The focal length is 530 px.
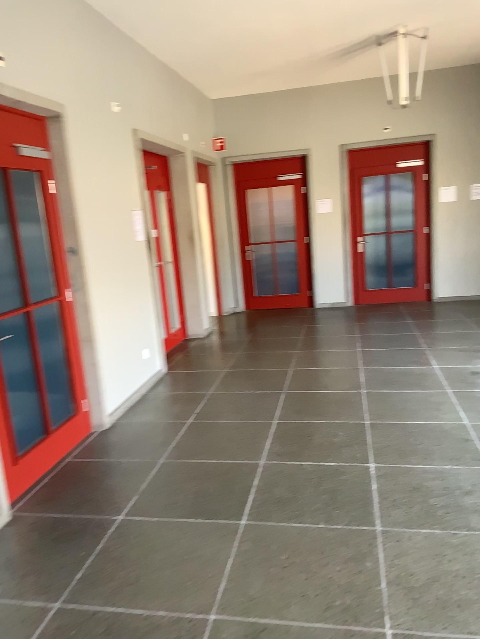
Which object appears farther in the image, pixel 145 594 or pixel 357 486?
pixel 357 486

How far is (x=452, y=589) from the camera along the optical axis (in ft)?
7.23

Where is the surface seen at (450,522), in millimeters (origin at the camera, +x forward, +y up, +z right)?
(2658, -1047, 1055)

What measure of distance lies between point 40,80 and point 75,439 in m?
2.59

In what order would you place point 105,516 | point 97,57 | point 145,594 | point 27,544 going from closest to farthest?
point 145,594
point 27,544
point 105,516
point 97,57

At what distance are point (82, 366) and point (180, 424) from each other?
2.88ft

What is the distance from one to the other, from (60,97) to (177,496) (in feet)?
9.73

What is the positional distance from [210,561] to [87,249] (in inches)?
106

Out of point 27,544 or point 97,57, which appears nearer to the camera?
point 27,544

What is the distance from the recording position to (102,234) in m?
4.59

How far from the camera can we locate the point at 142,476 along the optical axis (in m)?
3.35

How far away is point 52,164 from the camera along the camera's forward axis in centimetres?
387

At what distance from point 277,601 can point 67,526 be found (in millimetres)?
1262

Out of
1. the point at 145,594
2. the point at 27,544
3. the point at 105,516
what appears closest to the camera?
the point at 145,594

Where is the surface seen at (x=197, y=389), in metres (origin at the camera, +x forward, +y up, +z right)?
(5.00, -0.72, -0.39)

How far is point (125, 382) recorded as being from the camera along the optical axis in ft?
16.1

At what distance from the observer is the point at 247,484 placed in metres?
3.16

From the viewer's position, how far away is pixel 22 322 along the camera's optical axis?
3.45m

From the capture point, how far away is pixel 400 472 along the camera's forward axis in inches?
125

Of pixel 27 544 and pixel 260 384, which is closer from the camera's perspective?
pixel 27 544

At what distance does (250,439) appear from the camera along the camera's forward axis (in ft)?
12.4

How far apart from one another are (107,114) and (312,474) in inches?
139

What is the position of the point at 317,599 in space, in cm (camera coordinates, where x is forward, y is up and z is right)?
(220, -119, 33)
